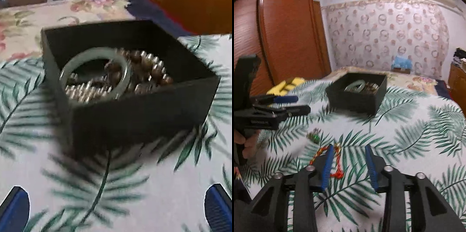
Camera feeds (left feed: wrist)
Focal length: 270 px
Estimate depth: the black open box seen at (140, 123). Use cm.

20.8 cm

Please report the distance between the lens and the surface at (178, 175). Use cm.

20.6 cm

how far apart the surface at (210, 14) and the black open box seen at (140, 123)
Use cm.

159.2 cm

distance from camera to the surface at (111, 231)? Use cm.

16.8 cm

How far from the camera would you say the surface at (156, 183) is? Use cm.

19.9 cm

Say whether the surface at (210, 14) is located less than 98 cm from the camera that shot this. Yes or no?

no

